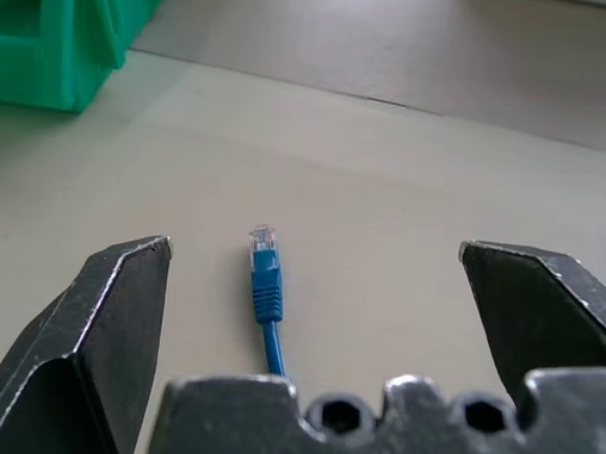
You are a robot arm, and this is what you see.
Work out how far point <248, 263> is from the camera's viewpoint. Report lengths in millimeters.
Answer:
~194 millimeters
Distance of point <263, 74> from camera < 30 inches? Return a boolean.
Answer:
true
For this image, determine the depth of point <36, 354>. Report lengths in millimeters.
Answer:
~57 millimeters
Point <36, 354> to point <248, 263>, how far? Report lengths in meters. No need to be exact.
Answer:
~0.14 meters
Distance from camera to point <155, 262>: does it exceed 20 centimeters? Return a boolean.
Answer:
false
